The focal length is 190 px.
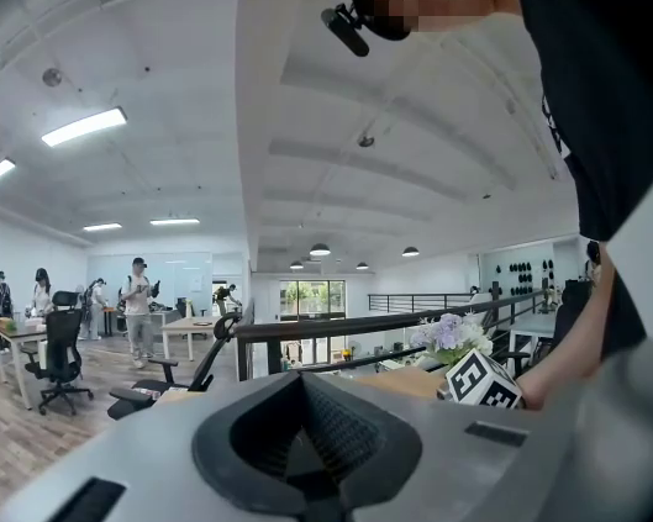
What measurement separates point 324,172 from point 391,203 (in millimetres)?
2471

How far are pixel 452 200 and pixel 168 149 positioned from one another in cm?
699.8

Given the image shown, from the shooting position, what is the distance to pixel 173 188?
3459mm

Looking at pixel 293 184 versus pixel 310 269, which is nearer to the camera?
pixel 293 184

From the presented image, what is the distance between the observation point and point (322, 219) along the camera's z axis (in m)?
5.897

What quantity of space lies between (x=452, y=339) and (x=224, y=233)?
5599 millimetres

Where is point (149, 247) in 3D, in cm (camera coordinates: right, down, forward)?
(-488.6, -51.9, 388.6)

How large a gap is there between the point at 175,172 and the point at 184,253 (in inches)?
88.69

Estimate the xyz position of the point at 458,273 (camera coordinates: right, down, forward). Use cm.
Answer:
(429.7, 31.4, 554.0)

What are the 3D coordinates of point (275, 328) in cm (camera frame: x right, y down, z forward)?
(-22.5, 30.6, 78.1)

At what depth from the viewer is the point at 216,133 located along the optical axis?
7.992 ft

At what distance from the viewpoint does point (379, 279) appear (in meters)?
8.643

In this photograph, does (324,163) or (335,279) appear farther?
(335,279)

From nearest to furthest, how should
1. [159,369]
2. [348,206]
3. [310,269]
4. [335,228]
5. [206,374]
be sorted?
1. [206,374]
2. [159,369]
3. [348,206]
4. [335,228]
5. [310,269]

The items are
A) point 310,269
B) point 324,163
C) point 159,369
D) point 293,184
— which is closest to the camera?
point 159,369

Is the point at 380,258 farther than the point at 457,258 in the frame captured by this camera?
Yes

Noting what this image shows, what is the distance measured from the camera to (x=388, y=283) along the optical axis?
8.242m

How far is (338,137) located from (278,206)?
8.434 feet

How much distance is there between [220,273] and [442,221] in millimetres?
7334

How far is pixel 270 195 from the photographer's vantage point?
4444 mm

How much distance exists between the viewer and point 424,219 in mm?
6294

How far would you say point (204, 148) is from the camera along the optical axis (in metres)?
2.671

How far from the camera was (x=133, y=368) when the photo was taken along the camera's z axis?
67.62 inches
